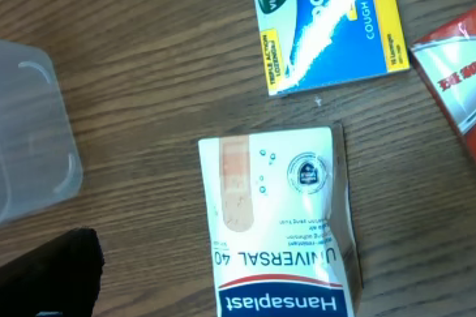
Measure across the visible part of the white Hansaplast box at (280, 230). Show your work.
Physical span ≈ 8.2 cm
Edge pixels: (210, 238), (352, 223)
Span in pixels = √((352 - 210)² + (238 - 223)²) = 143 px
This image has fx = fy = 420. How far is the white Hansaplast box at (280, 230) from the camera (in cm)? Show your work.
Depth = focal length · physical span / span in pixels = 420 · 8.2 / 143 = 24.1 cm
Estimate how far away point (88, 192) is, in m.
0.301
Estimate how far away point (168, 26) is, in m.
0.291
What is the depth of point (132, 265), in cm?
29.2
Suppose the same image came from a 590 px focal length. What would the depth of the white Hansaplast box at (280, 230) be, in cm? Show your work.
Depth = focal length · physical span / span in pixels = 590 · 8.2 / 143 = 33.8 cm
